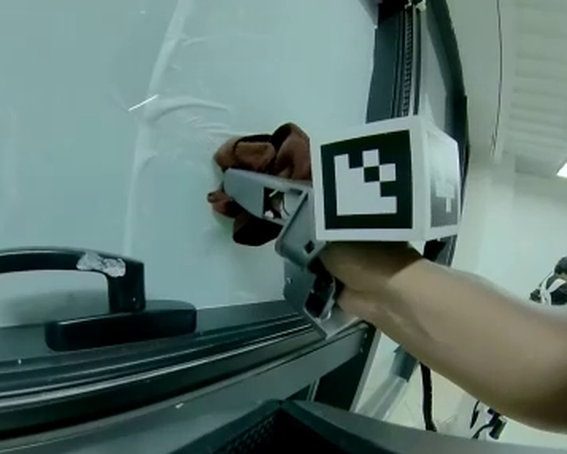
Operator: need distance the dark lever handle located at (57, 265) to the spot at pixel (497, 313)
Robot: roughly 28.0 cm
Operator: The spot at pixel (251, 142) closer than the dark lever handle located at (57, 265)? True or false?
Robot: false
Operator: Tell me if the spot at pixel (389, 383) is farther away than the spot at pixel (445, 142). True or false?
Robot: true
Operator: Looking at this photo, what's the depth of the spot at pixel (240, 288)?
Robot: roughly 28.9 cm
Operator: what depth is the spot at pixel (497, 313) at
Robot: roughly 12.0 cm
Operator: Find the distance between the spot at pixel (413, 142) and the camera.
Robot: roughly 11.4 cm
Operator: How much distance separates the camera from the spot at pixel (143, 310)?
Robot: roughly 15.4 cm
